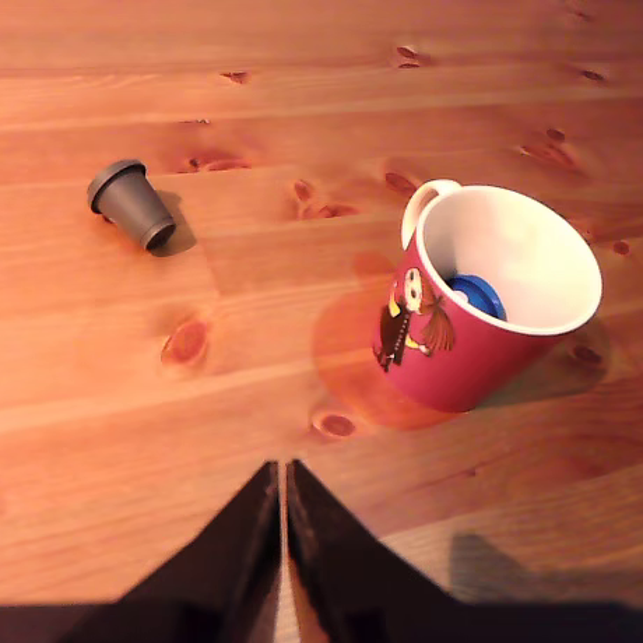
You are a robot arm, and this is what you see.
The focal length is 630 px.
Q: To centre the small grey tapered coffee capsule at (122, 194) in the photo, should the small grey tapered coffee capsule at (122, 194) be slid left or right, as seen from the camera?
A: Right
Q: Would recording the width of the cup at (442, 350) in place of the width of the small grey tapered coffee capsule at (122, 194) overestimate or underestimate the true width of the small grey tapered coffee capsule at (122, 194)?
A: Overestimate
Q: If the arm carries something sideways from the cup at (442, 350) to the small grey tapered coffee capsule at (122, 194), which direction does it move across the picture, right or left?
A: Left
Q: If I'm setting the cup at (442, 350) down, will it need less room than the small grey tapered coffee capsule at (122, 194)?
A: No
